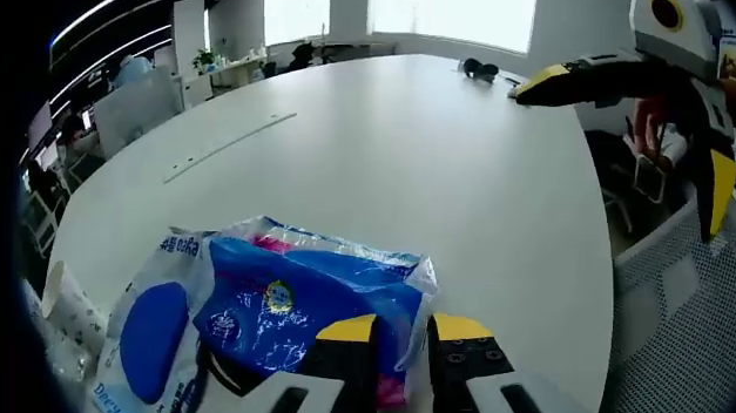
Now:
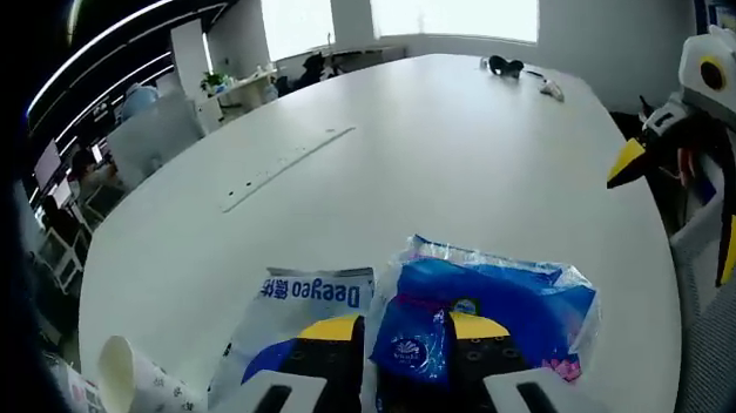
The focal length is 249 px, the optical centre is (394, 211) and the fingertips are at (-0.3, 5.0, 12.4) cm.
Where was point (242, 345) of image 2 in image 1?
[138, 285]
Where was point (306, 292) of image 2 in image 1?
[183, 248]
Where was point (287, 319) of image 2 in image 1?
[169, 268]
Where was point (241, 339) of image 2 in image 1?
[138, 281]
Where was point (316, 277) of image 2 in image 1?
[191, 236]
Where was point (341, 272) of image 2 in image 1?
[205, 233]
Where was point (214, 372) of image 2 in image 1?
[116, 302]
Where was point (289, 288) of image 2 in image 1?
[176, 243]
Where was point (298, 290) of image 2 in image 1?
[180, 245]
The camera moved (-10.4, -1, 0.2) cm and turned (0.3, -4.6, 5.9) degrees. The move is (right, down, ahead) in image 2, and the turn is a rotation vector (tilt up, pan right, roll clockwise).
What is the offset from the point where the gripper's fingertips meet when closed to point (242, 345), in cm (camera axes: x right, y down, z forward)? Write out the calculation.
Match in image 1: (138, 285)
Lens distortion: too large to triangulate
Depth: about 14.4 cm
Right of the camera: about -11.7 cm
Down from the camera: about 10.3 cm
From the fingertips = (right, down, depth) - fingertips = (-11.7, 10.3, 14.4) - (-0.3, 5.0, 12.4) = (-11.4, 5.3, 2.0) cm
Would closing now pinch that exact spot? no
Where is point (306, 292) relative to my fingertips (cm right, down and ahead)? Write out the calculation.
Match in image 1: (183, 248)
Lens distortion: too large to triangulate
Depth: about 17.4 cm
Right of the camera: about -6.7 cm
Down from the camera: about 6.2 cm
From the fingertips = (right, down, depth) - fingertips = (-6.7, 6.2, 17.4) - (-0.3, 5.0, 12.4) = (-6.4, 1.2, 5.0) cm
Would closing now pinch that exact spot? no
